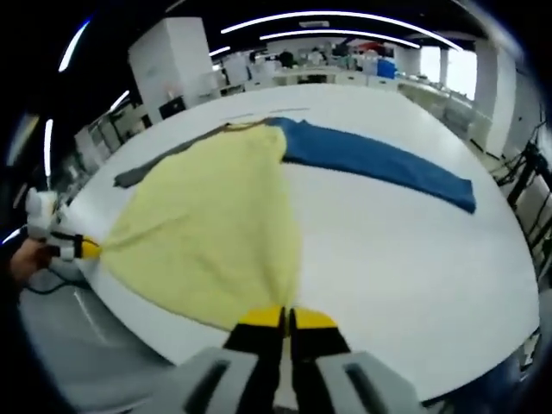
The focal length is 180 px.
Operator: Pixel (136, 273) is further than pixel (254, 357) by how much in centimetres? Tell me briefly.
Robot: The range offset of pixel (136, 273) beyond pixel (254, 357) is 10 centimeters.
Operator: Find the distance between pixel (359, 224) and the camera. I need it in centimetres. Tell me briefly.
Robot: The camera sees pixel (359, 224) at a depth of 16 centimeters.
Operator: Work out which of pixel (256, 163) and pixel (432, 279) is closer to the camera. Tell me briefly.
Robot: Out of pixel (256, 163) and pixel (432, 279), closest to the camera is pixel (432, 279).
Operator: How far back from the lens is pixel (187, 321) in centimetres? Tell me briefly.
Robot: In camera coordinates, pixel (187, 321) has a depth of 13 centimeters.
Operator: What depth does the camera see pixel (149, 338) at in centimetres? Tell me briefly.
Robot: Relative to the camera, pixel (149, 338) sits at a depth of 12 centimeters.
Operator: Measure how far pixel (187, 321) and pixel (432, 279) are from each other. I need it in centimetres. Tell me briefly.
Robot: Pixel (187, 321) and pixel (432, 279) are 22 centimeters apart.
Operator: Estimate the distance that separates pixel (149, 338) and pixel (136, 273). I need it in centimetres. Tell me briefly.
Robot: The direct distance between pixel (149, 338) and pixel (136, 273) works out to 8 centimeters.
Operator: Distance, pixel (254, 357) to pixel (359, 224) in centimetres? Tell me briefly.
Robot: The vector from pixel (254, 357) to pixel (359, 224) has a length of 14 centimeters.
